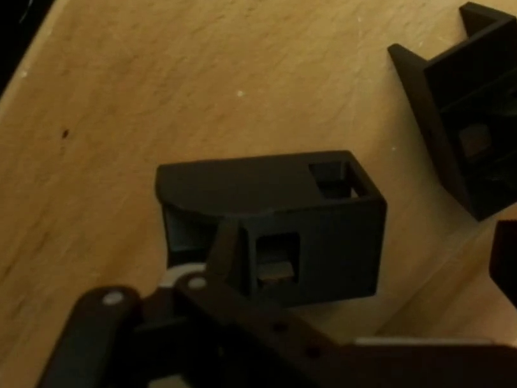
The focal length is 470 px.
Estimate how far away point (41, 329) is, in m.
0.214
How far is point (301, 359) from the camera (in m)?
0.082
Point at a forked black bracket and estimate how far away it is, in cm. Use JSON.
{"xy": [489, 111], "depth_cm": 15.3}
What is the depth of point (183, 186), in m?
0.174
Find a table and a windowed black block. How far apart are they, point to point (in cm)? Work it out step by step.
Table: at (221, 80), depth ≈ 17.5 cm
Windowed black block: at (291, 213), depth ≈ 16.5 cm
Gap in the image plane ≈ 5.6 cm
Depth gap = 17.5 − 16.5 = 1.0 cm
Distance = √(gap in the image plane² + depth gap²) = √(5.6² + 1.0²) = 5.7 cm
